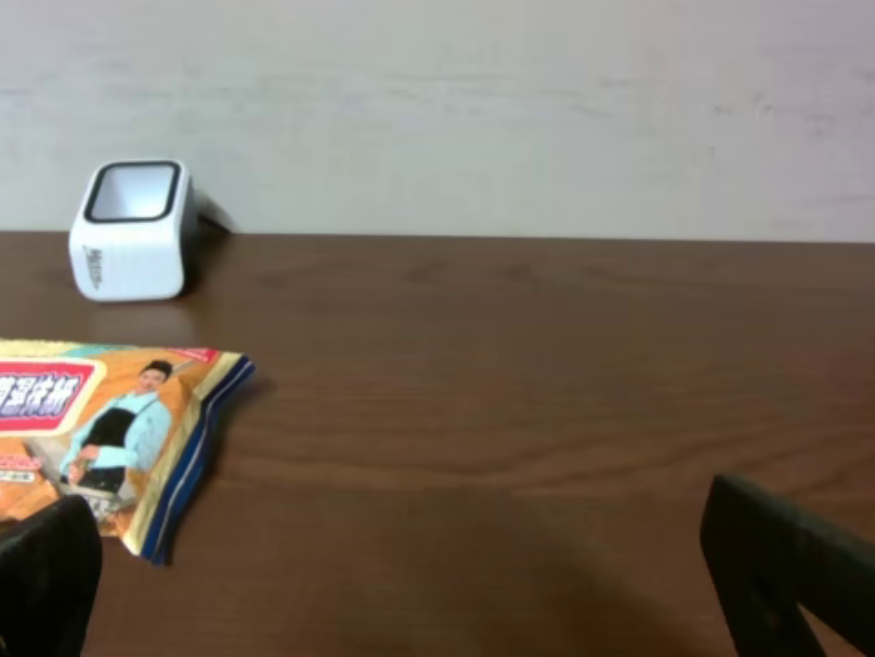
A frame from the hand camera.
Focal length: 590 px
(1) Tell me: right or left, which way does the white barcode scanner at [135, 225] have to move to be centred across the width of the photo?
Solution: Right
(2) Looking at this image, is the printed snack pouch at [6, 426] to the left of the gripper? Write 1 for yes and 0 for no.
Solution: 1
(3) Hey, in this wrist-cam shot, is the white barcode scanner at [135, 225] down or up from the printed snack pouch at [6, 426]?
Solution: Up
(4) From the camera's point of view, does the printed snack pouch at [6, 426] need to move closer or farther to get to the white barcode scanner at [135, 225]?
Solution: Farther
